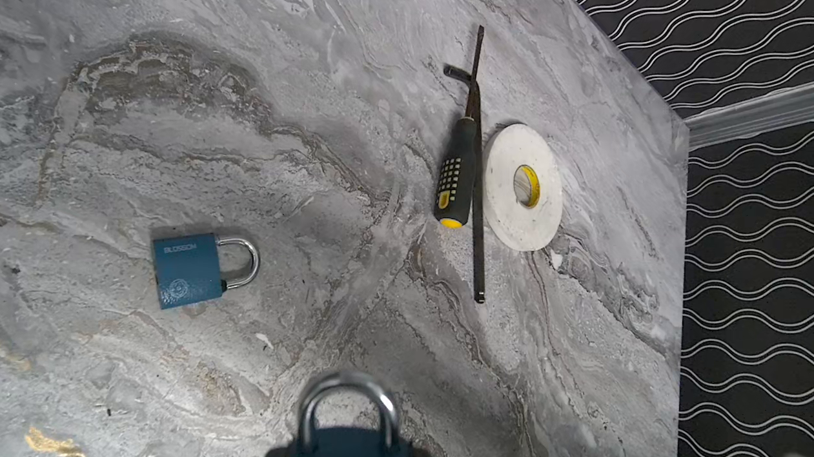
Compared to the tape roll at (x=524, y=200), does the blue padlock at (x=184, y=256) lie to the left or the right in this wrist-camera image?
(a) left
(b) right
Answer: (a) left
Against the blue padlock at (x=184, y=256), is the tape roll at (x=524, y=200) nearer to or farther from the camera? Pick closer or farther.
(a) farther
(b) closer
Answer: (a) farther
